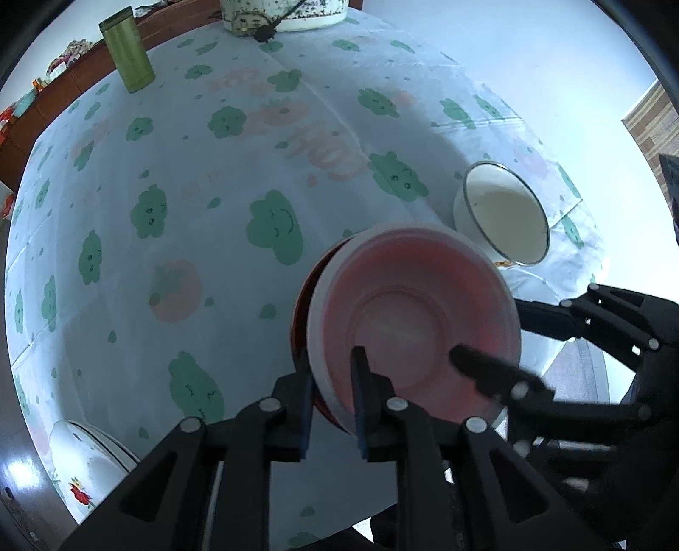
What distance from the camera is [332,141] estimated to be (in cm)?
23.7

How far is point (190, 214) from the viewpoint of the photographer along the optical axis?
207mm

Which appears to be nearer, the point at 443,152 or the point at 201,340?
the point at 201,340

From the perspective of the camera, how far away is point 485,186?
22.1 centimetres

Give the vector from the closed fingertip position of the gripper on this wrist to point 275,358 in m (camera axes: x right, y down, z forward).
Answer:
(-0.042, 0.017, 0.056)

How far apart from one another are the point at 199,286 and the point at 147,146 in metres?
0.215

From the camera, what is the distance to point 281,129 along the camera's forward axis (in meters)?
0.236

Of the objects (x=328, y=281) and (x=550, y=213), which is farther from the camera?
(x=550, y=213)

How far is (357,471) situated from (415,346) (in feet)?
0.372

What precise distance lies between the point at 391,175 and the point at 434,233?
132 mm

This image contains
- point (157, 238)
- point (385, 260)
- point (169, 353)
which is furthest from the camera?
point (157, 238)

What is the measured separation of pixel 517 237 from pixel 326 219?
0.201m

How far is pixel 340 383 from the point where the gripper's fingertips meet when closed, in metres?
0.016

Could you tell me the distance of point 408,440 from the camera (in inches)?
2.43

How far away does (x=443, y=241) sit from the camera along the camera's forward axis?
0.130 m

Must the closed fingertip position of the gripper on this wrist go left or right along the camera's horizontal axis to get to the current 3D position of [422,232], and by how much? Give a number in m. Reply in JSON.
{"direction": "right", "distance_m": 0.048}

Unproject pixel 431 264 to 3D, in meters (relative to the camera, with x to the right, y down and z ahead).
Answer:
(0.058, -0.015, 0.144)

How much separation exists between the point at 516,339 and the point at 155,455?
16.8 centimetres

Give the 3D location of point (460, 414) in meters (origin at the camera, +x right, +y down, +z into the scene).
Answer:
(0.074, 0.072, 0.124)

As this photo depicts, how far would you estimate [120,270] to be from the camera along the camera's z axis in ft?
0.621

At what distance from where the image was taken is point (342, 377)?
13.8 cm

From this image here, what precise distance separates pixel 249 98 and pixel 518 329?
35.9 cm

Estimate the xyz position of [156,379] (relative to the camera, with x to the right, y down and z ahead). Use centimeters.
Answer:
(-14.8, 7.5, 17.2)

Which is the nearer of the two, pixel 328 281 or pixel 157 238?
pixel 328 281

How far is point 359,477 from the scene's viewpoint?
0.551 feet

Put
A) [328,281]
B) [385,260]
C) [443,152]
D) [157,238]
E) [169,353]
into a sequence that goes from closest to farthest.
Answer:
[328,281], [385,260], [169,353], [157,238], [443,152]

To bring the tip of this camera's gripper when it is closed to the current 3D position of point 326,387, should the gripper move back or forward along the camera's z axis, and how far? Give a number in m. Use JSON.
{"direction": "back", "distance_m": 0.035}
